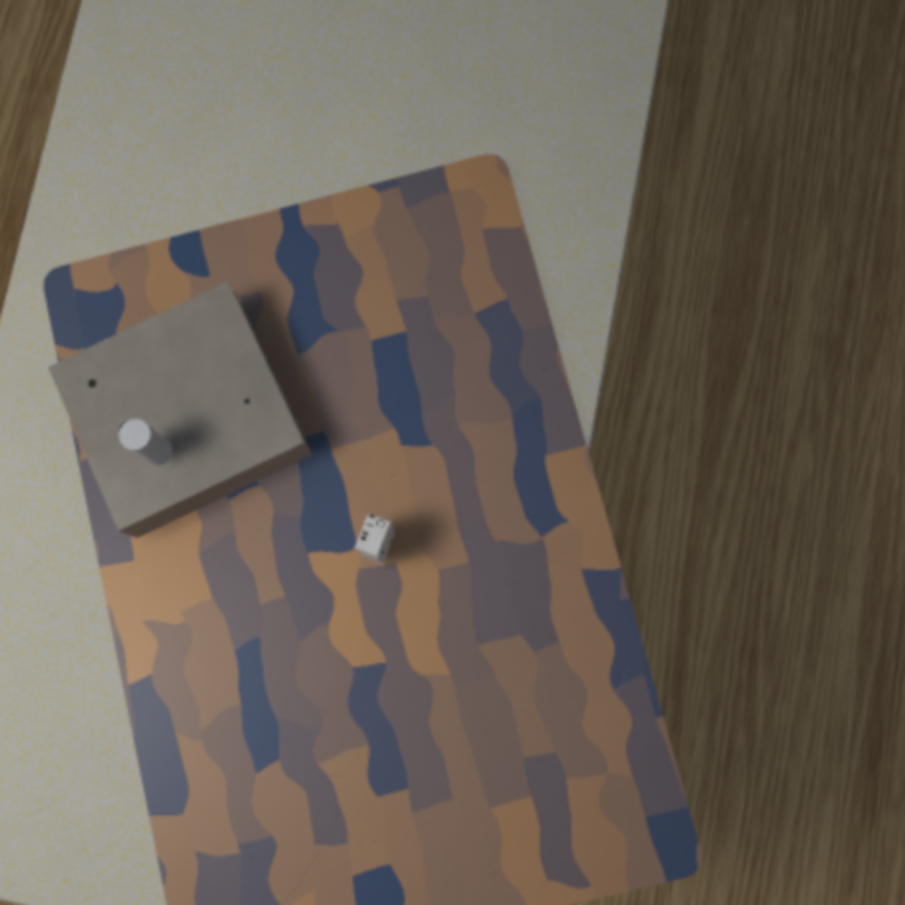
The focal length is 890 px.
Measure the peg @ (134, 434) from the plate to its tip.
2.1 inches.
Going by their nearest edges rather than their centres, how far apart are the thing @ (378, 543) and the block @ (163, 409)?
3.1 inches.
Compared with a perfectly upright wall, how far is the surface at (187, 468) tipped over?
90 degrees.
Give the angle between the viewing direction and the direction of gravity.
13 degrees.
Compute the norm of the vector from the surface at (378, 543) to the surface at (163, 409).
8.1 inches.
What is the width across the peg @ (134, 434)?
0.9 inches.
